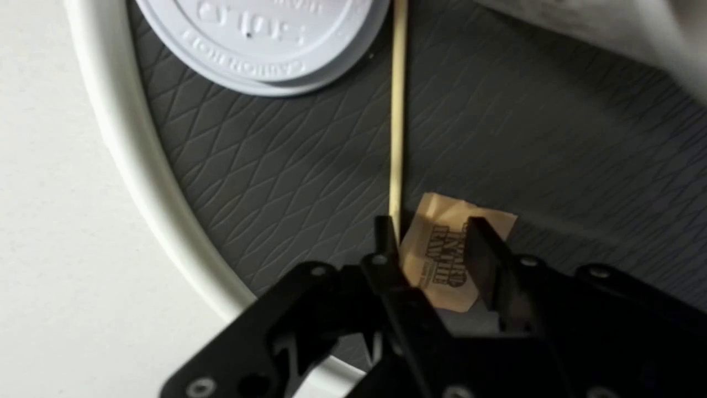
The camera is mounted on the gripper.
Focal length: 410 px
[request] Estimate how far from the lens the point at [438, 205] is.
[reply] It's roughly 7.4 in from the lens.
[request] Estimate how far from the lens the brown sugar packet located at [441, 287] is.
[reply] It's roughly 8.1 in from the lens.
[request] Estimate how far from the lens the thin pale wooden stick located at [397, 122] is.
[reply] It's roughly 6.7 in from the lens.
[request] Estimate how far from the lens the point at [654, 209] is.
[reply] It's roughly 7.9 in from the lens.
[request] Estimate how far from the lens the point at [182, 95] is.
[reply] It's roughly 6.3 in from the lens.
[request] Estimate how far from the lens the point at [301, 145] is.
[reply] It's roughly 6.8 in from the lens.
